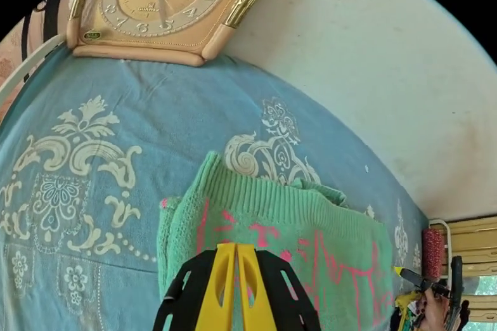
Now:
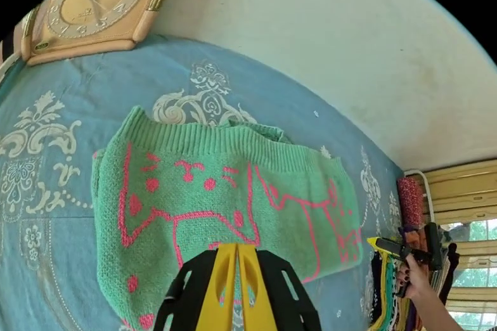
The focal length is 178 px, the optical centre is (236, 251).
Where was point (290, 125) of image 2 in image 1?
[345, 182]
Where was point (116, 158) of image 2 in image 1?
[194, 217]
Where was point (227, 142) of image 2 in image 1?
[300, 208]
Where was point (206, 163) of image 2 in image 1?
[281, 230]
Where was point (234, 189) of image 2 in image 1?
[304, 262]
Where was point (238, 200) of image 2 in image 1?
[305, 274]
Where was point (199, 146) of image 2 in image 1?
[274, 209]
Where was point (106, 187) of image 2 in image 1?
[183, 252]
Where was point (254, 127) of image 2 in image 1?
[322, 190]
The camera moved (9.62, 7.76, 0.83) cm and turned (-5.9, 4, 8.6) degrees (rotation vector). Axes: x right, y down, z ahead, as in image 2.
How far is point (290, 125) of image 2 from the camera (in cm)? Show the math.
In image 1: (345, 182)
Lens distortion: too large to triangulate
Estimated depth: about 42.4 cm
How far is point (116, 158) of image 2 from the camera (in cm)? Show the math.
In image 1: (194, 217)
Lens distortion: too large to triangulate
Estimated depth: about 19.7 cm
